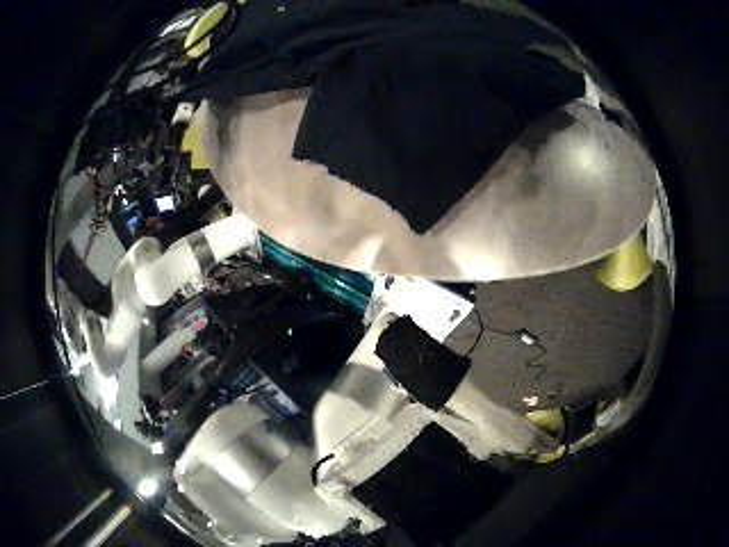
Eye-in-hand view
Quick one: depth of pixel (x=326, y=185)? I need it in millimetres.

159 mm from the camera.

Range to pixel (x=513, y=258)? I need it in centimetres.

10.3 cm.

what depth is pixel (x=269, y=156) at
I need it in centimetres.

Maybe 17.5 cm.

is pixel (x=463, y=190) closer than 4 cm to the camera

no

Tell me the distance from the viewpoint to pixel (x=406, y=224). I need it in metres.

It's about 0.139 m away.

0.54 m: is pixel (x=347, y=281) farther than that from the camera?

no

